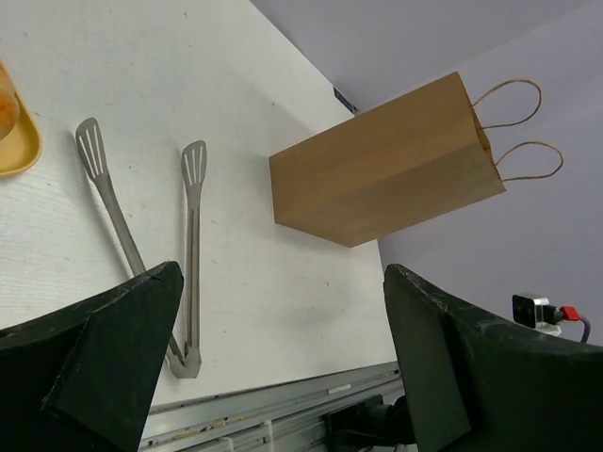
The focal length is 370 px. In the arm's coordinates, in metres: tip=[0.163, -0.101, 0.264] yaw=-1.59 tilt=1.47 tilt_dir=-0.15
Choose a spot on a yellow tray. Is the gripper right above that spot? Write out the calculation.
Yellow tray: pixel (22, 145)
Spot straight below the gripper: (14, 346)
Error right in the image ≈ -0.053 m, after correcting for the viewing angle (in raw pixels, the point is right of the landing spot)
Error up in the image ≈ 0.158 m
Image right, in the arm's axes = (cos(yaw), sin(yaw)) = (cos(-1.59), sin(-1.59)) = (-0.019, -1.000)
Image up, in the arm's axes = (-sin(yaw), cos(yaw)) = (1.000, -0.019)
Move = error right × image right + error up × image up = -0.053 × (-0.019, -1.000) + 0.158 × (1.000, -0.019) = (0.159, 0.050) m
Goal = tip + move = (0.163, -0.101) + (0.159, 0.050) = (0.322, -0.051) m
Length of the move = √(0.159² + 0.050²) = 0.167 m
Lined up (within 0.02 m)? 0.167 ≥ 0.02, so no
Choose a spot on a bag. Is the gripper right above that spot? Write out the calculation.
Bag: pixel (409, 162)
Spot straight below the gripper: (14, 346)
Error right in the image ≈ 0.279 m
Error up in the image ≈ 0.255 m
Image right, in the arm's axes = (cos(yaw), sin(yaw)) = (cos(-1.59), sin(-1.59)) = (-0.019, -1.000)
Image up, in the arm's axes = (-sin(yaw), cos(yaw)) = (1.000, -0.019)
Move = error right × image right + error up × image up = 0.279 × (-0.019, -1.000) + 0.255 × (1.000, -0.019) = (0.250, -0.284) m
Goal = tip + move = (0.163, -0.101) + (0.250, -0.284) = (0.413, -0.385) m
Length of the move = √(0.250² + (-0.284)²) = 0.378 m
Lined up (within 0.02 m)? 0.378 ≥ 0.02, so no
